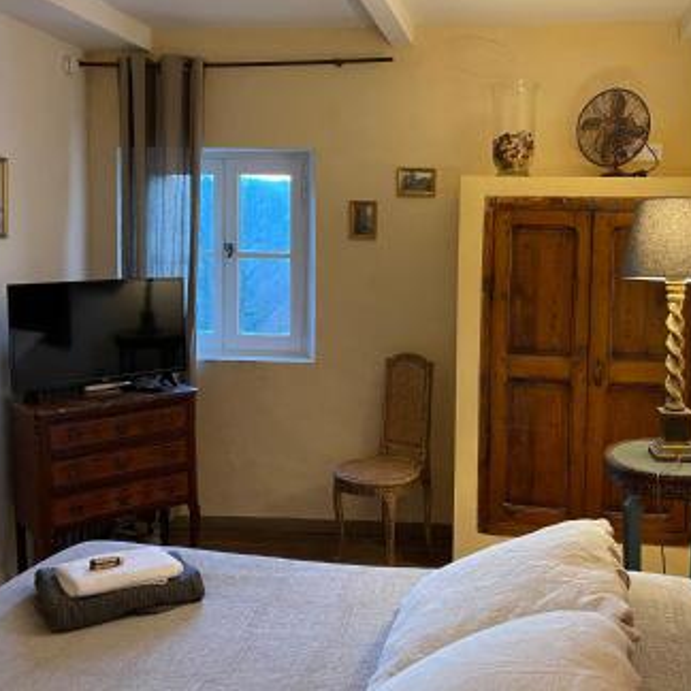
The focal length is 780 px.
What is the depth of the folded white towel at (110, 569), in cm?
175.3
